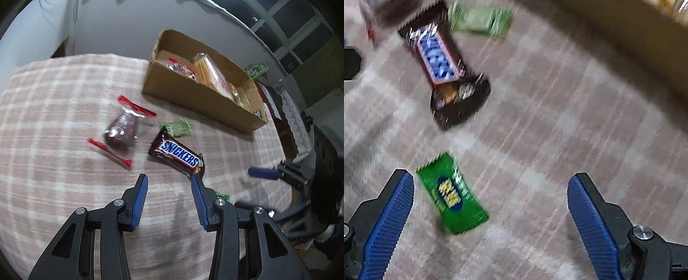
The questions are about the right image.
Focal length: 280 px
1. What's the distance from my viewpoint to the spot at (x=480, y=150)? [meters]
0.169 meters.
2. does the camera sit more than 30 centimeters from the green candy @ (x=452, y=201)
No.
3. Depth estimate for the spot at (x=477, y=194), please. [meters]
0.163 meters.
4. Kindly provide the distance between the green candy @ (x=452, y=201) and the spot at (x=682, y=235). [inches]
5.6 inches.
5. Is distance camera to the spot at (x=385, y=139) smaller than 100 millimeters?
No.
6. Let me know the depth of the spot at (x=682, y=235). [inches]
5.8 inches.
